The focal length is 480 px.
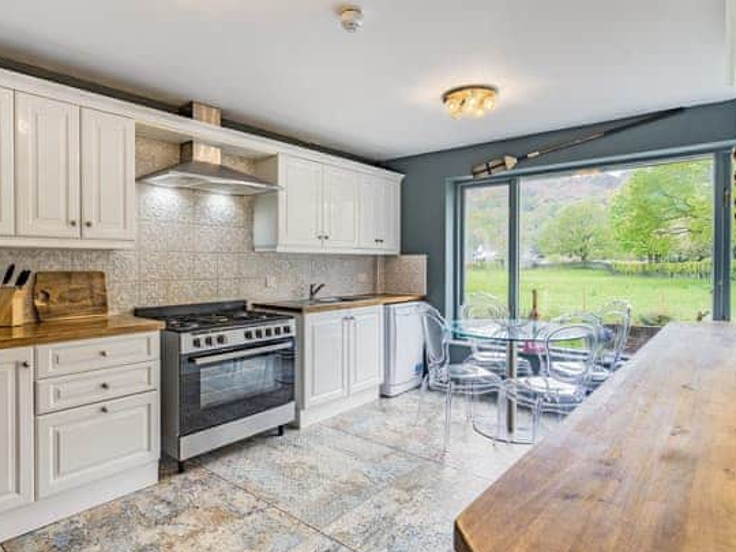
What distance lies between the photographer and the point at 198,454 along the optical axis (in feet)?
9.70

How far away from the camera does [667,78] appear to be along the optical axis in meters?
2.97

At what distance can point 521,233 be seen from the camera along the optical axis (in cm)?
462

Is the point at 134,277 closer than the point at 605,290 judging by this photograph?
Yes

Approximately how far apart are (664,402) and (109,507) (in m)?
2.60

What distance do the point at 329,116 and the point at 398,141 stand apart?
96 centimetres

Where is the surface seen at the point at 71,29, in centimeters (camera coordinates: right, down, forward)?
(-145, -120, 231)

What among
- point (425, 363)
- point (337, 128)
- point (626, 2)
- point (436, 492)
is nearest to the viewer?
point (626, 2)

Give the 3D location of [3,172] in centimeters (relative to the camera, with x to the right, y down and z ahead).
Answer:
(-186, -53, 239)

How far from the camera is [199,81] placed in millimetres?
2964

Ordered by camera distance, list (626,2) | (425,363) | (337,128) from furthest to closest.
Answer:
(425,363) > (337,128) > (626,2)

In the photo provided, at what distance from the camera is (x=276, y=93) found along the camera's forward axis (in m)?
3.20

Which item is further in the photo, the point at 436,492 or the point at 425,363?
the point at 425,363

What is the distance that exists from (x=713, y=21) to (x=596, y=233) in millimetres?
2104

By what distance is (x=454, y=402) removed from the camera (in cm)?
440

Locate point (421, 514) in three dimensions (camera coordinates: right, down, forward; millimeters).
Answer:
(273, 1218, 2434)

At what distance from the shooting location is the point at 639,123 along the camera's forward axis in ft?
12.1

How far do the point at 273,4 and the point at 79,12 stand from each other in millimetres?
899

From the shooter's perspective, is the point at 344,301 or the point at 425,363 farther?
the point at 425,363

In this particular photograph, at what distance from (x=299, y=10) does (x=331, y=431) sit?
2.79m

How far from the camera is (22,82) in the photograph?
8.01ft

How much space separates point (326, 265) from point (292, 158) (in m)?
1.19

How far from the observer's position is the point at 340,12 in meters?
2.21
